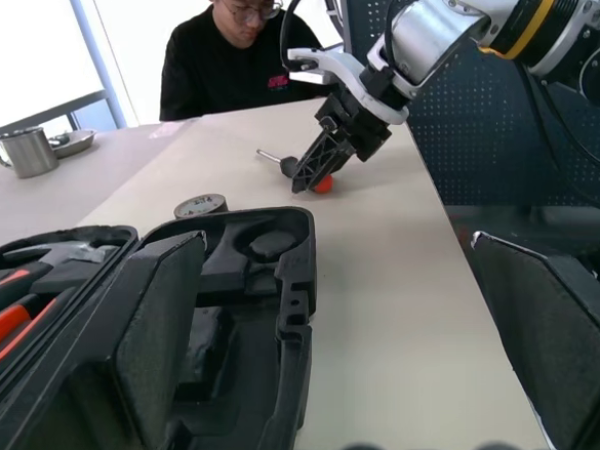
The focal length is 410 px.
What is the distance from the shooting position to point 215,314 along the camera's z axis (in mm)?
230

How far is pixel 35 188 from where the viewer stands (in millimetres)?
585

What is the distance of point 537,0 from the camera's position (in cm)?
28.0

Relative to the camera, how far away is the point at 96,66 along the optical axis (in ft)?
4.474

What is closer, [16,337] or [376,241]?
[16,337]

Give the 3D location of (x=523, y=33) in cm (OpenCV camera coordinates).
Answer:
(16.5, -14.2, 29.2)

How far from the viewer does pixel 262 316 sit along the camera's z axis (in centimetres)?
24.1

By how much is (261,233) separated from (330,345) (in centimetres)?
11.7

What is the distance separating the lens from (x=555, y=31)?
0.288 metres

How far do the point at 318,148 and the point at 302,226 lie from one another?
103 mm

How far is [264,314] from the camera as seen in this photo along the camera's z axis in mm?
242

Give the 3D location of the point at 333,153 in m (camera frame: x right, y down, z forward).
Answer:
(0.031, -0.066, 0.373)

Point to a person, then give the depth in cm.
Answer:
(236, 49), 95.5 cm

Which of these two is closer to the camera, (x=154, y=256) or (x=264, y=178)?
(x=154, y=256)

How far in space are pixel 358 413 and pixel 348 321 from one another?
0.063m

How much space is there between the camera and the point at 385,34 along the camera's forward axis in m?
0.309

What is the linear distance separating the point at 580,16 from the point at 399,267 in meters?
0.220

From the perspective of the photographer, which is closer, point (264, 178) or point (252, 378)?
point (252, 378)
